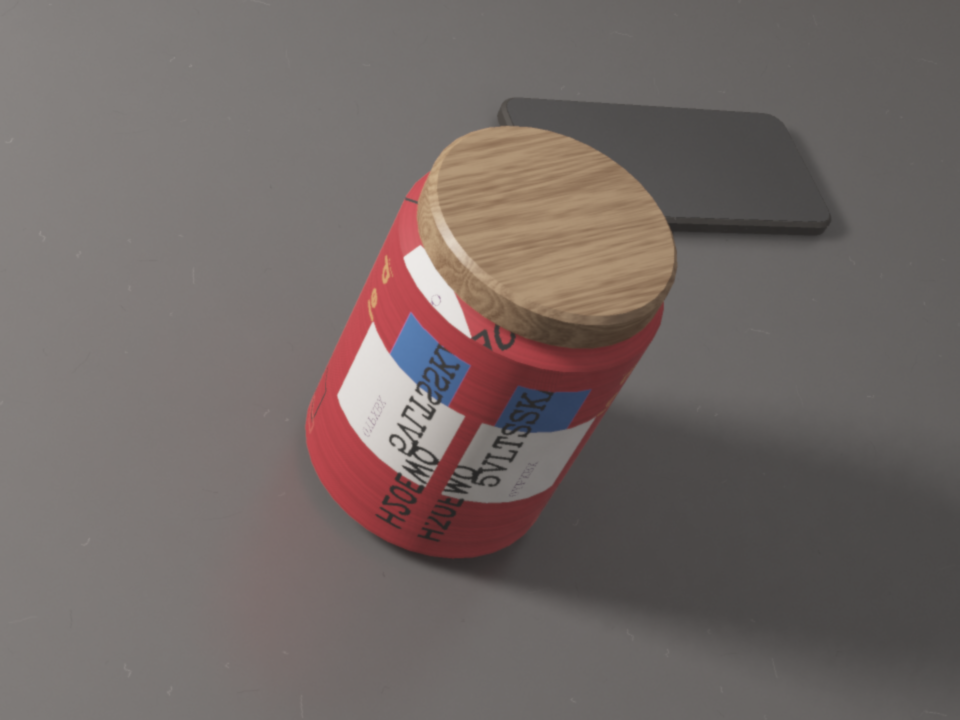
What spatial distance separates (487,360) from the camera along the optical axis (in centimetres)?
58.0

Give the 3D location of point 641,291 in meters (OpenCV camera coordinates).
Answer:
(0.049, -0.021, 0.587)

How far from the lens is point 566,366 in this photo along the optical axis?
582 millimetres

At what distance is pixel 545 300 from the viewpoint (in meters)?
0.57

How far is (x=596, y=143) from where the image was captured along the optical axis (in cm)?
82.1

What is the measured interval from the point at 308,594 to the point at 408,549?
39 millimetres

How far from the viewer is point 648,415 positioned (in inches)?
29.09

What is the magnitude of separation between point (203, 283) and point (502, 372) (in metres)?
0.16

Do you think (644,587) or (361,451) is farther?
(644,587)

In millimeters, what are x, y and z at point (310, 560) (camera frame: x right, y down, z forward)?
(-56, 66, 639)

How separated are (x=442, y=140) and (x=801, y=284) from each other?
16.5 centimetres

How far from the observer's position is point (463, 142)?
1.974 ft

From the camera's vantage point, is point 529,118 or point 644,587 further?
point 529,118

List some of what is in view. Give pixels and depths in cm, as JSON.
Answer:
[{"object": "jar", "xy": [489, 340], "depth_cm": 57.7}]

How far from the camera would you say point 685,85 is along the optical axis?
0.88 metres

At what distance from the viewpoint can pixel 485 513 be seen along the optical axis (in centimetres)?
63.5

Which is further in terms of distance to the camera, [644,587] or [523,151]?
[644,587]

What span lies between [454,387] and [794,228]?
29.1cm
